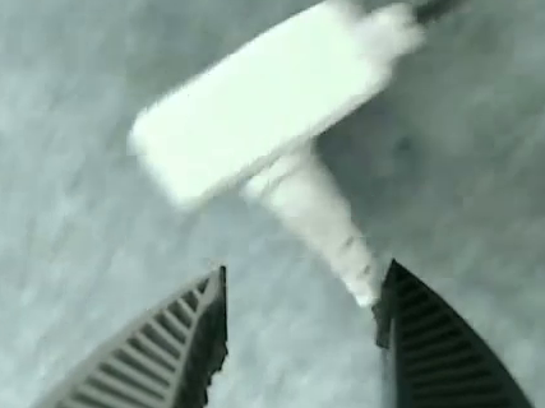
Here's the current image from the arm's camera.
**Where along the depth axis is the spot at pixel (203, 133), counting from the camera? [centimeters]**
10.7 cm

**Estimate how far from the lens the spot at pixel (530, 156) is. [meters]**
0.125 m

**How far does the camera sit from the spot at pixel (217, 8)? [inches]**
5.2 in

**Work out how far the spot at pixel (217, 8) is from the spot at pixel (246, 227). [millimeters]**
52 mm

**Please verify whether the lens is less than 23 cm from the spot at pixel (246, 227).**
Yep

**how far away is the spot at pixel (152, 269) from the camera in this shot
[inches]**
6.0 in

